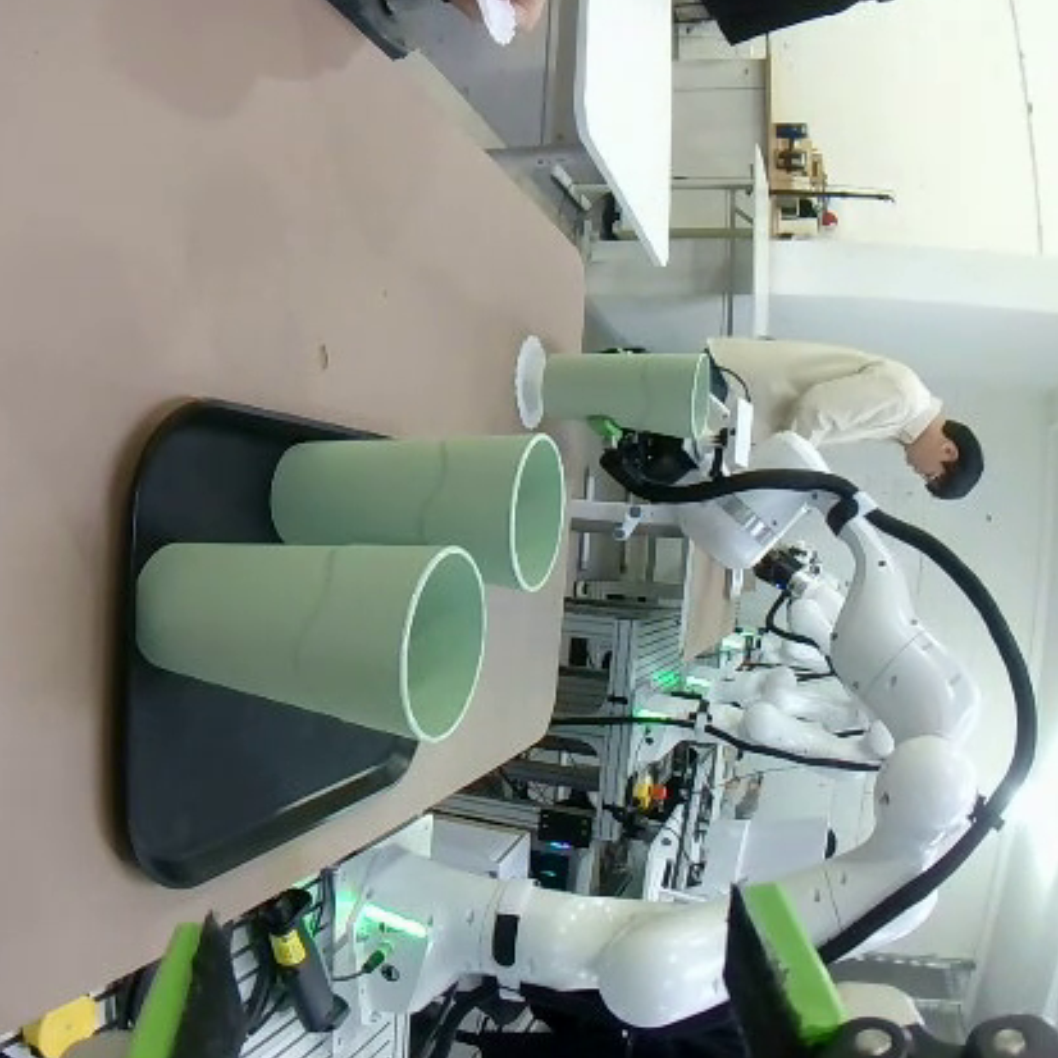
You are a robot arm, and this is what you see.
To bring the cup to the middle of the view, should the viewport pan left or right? Left
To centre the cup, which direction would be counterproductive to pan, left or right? Right
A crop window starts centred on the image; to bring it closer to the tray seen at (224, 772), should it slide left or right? Left
